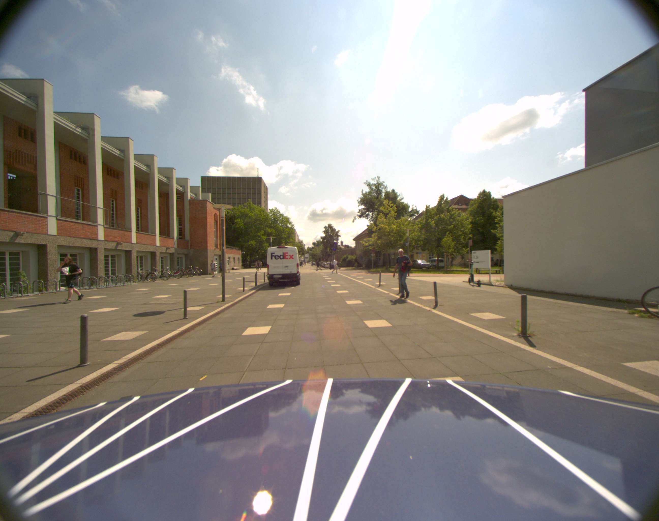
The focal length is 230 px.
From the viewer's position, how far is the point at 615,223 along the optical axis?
23.7ft

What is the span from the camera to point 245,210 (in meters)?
62.9

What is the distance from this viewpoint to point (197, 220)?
2805 cm

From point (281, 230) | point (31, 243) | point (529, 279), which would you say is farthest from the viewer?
point (281, 230)

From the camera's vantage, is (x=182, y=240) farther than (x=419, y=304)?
Yes

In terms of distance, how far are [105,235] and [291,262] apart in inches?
531

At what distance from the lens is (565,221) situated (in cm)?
865

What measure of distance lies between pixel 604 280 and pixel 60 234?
988 inches

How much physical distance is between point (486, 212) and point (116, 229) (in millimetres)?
52283

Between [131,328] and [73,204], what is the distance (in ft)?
57.8

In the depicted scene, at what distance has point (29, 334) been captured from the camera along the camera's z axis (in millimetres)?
5597

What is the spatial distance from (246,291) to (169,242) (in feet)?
51.0

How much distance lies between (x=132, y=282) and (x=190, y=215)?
1152cm

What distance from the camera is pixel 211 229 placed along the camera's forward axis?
28.7m

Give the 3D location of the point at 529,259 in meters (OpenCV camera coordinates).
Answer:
(8.65, -0.17, 10.08)

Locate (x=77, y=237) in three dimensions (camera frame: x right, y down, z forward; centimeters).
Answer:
(-1552, -156, 1420)

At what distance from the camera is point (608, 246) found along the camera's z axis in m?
7.42

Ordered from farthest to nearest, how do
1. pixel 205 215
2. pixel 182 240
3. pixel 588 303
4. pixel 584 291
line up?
pixel 205 215, pixel 182 240, pixel 584 291, pixel 588 303

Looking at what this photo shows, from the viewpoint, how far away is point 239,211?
216ft

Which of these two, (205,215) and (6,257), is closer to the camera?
(6,257)

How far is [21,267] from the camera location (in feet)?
39.7

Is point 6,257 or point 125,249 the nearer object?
point 6,257

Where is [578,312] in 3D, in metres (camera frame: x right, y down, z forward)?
(6.91, 1.36, 6.46)
